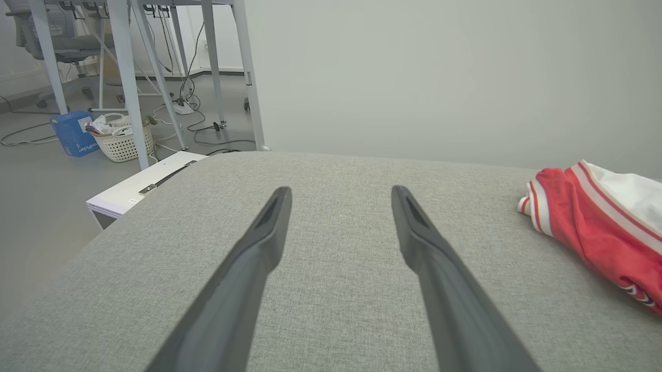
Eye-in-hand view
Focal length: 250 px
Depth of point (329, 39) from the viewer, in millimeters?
568 millimeters

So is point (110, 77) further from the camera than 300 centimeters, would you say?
no

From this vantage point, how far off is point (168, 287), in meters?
0.227 meters

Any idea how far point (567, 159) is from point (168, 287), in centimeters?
82.7 centimeters

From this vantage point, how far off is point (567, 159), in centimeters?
59.6 centimeters

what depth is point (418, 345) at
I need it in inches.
7.2 inches

